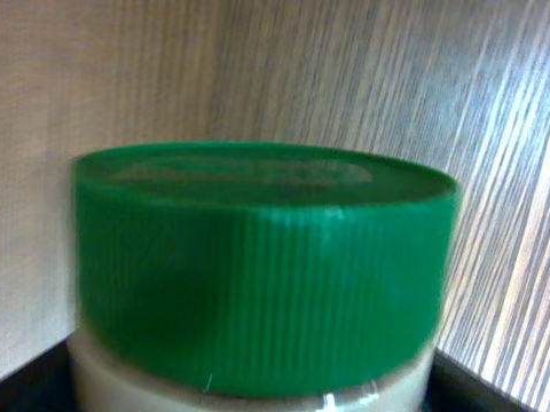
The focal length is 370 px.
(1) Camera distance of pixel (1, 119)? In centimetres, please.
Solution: Approximately 12.0 cm.
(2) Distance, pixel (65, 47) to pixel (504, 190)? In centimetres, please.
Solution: I get 16.6 cm.
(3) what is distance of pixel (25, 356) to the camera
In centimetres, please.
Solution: Its depth is about 14.0 cm.
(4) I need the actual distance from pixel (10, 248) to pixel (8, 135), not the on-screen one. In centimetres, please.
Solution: Looks like 4.2 cm.
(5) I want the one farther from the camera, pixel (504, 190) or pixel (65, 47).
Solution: The farther one is pixel (504, 190).
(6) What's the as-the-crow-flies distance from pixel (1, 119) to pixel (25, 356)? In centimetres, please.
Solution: Approximately 9.2 cm.
